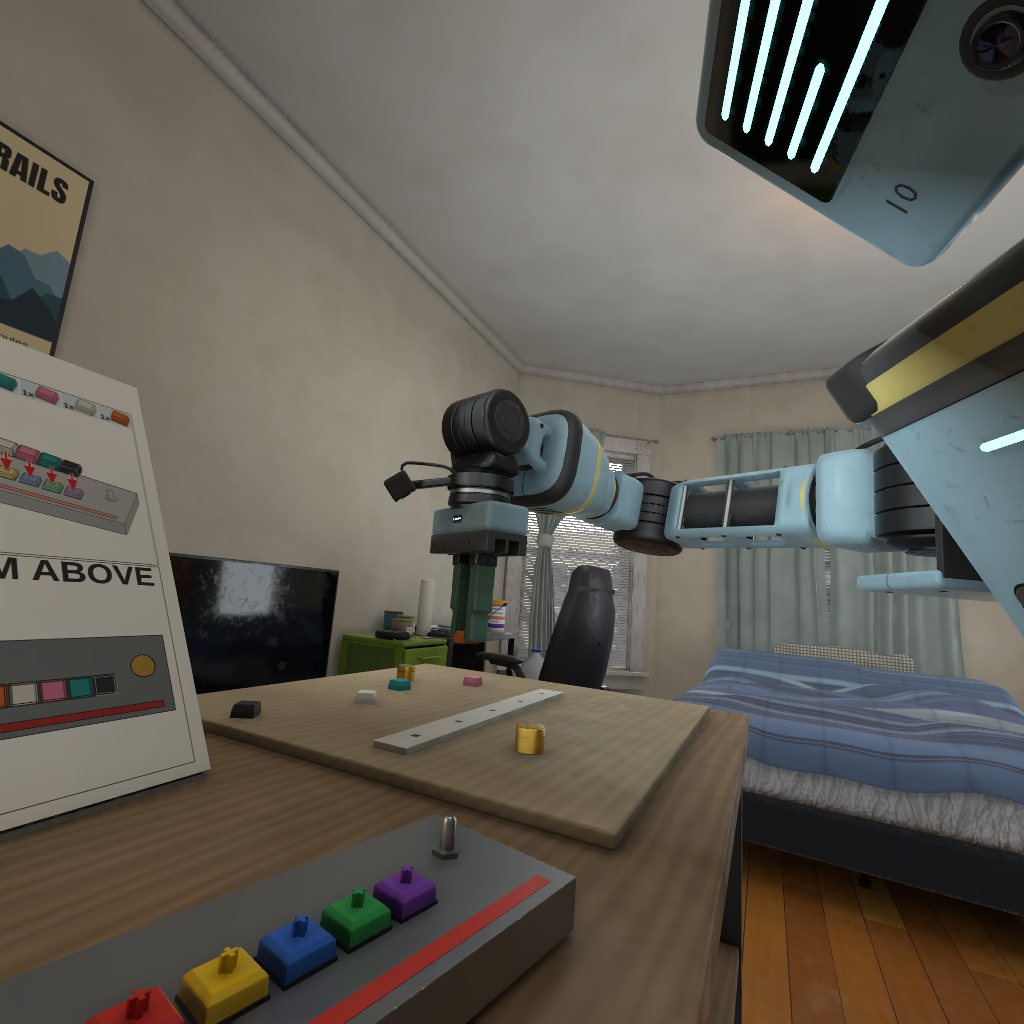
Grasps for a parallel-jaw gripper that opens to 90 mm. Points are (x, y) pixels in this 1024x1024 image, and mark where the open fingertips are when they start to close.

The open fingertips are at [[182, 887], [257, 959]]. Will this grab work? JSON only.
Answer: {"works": false, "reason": "finger_hits_object"}

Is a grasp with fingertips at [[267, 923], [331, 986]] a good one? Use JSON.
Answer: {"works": true}

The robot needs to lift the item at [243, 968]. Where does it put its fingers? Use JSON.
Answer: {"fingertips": [[263, 923], [336, 984]]}

